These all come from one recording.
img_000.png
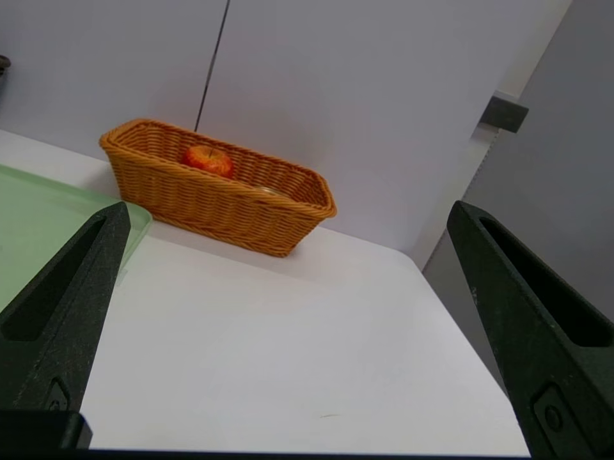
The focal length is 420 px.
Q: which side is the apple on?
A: Left.
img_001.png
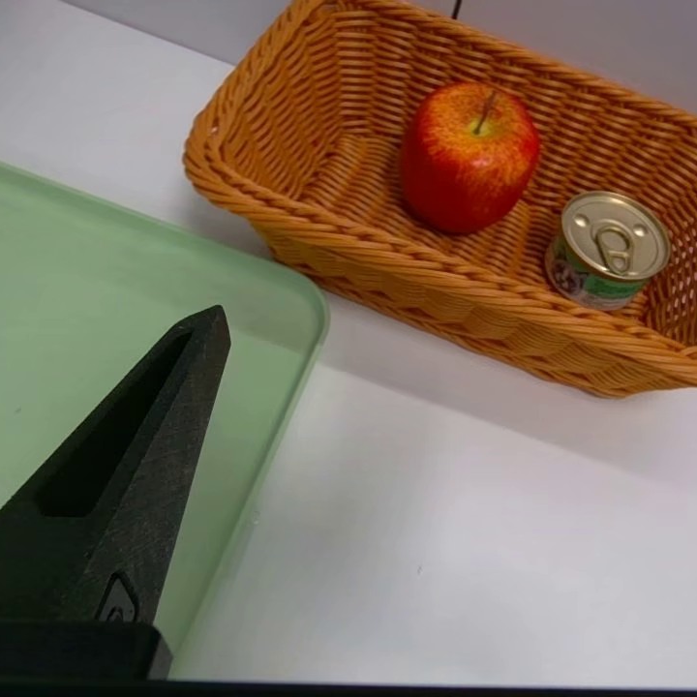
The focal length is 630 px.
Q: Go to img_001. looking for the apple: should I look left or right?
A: Right.
